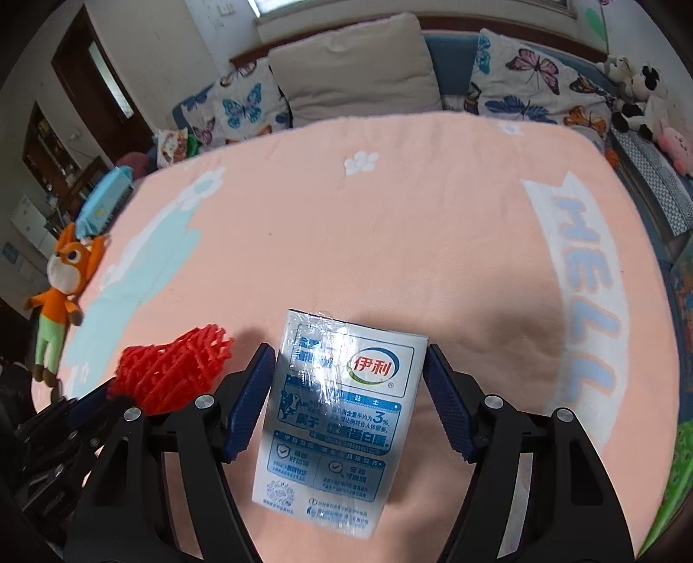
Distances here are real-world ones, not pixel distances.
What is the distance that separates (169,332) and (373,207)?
0.784 feet

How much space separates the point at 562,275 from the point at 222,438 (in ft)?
0.777

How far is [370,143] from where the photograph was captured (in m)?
0.304

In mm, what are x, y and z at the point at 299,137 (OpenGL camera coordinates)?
(-74, 212, -355)

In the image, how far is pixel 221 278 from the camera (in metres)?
0.241

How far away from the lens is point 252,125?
3.069ft

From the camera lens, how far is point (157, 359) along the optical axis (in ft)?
0.414

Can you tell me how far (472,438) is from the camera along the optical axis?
62 mm

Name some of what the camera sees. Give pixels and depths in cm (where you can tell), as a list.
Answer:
- orange fox toy (65,277)
- bedspread (389,237): 21.9 cm
- carton (338,411): 10.3 cm

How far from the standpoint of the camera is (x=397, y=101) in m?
0.761

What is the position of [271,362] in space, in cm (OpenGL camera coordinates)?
(-3.5, -3.7, -11.2)

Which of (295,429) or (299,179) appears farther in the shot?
(299,179)

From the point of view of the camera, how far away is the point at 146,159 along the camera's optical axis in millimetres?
1049

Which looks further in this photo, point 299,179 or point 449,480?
point 299,179

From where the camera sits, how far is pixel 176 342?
14.4 centimetres

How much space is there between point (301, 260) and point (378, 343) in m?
0.137

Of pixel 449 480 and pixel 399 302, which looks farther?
pixel 399 302

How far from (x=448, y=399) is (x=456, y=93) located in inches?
41.79
